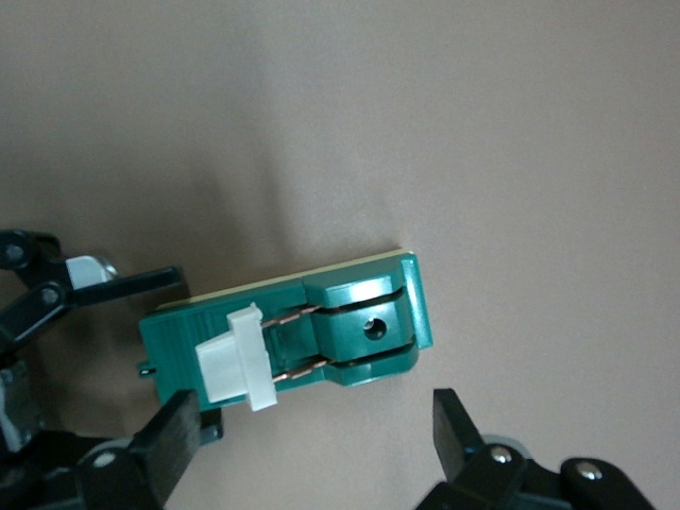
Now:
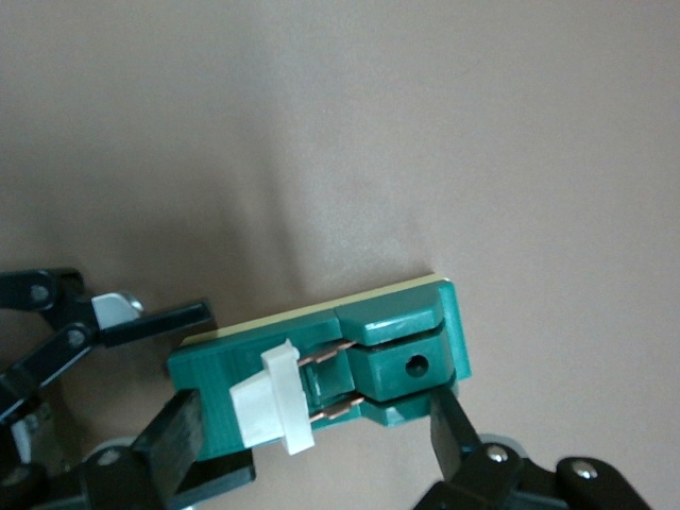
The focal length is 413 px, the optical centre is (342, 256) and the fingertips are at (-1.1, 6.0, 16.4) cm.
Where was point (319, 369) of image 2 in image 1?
[284, 332]
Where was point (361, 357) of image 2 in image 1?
[323, 320]
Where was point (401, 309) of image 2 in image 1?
[362, 276]
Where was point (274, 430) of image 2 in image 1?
[238, 388]
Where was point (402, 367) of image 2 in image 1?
[360, 329]
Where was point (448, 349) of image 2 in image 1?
[409, 316]
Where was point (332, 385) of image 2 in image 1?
[296, 348]
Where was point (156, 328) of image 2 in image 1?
[128, 290]
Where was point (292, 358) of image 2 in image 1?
[255, 319]
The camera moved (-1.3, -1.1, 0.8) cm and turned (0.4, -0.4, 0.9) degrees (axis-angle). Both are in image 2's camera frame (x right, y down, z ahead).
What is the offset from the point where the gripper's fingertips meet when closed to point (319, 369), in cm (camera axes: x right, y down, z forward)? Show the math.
Same point in image 1: (284, 332)
Lens distortion: small
Corrected for the turn = (284, 332) rotated by (-0.4, 0.4, -0.9) degrees = (288, 336)
Disparity in y = 336 - 369 = -33 px
Pixels from centre = 336 - 256 = 80 px
Depth = (focal length · move down - pixels from centre · move ahead) / disparity = (413 · (-1.1) - 80 · 0.8) / (-33) = (-454.3 - 64) / (-33) = -518.3 / (-33) = 15.7 cm
Right of the camera = (x - centre x) · depth / focal length = (319 - 342) · 15.7 / 413 = -0.9 cm
Down from the camera = (y - centre y) · depth / focal length = (369 - 256) · 15.7 / 413 = 4.3 cm
Offset = (right, down, depth) - fingertips = (-0.9, 4.3, 15.7) - (-1.1, 6.0, 16.4) = (0.2, -1.7, -0.7) cm
Between the fingers? maybe
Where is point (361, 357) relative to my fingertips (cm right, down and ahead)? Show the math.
Same point in image 1: (323, 320)
Lens distortion: small
Corrected for the turn = (323, 320) rotated by (-0.4, 0.4, -0.9) degrees = (327, 323)
Disparity in x = 327 - 361 = -34 px
Pixels from centre = 327 - 342 = -15 px
Depth = (focal length · move right - pixels from centre · move ahead) / disparity = (413 · (-1.3) - (-15) · 0.8) / (-34) = (-536.9 - (-12)) / (-34) = -524.9 / (-34) = 15.4 cm
Right of the camera = (x - centre x) · depth / focal length = (361 - 342) · 15.4 / 413 = 0.7 cm
Down from the camera = (y - centre y) · depth / focal length = (357 - 256) · 15.4 / 413 = 3.8 cm
Offset = (right, down, depth) - fingertips = (0.7, 3.8, 15.4) - (-1.1, 6.0, 16.4) = (1.8, -2.2, -1.0) cm
Between the fingers? no
